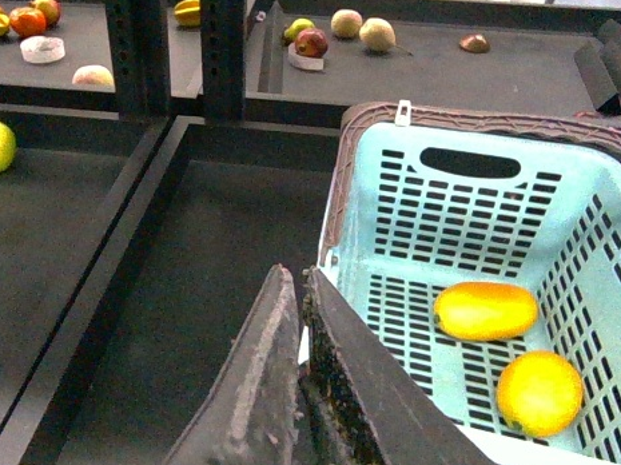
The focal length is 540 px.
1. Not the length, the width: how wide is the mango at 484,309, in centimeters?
I'd estimate 6.1 cm.
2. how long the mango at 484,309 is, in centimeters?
10.6 cm or so.
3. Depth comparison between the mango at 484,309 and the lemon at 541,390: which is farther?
The mango.
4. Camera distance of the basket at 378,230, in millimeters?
I'd say 657 mm.
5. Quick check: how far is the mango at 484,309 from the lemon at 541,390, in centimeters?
Roughly 10.1 cm in a straight line.
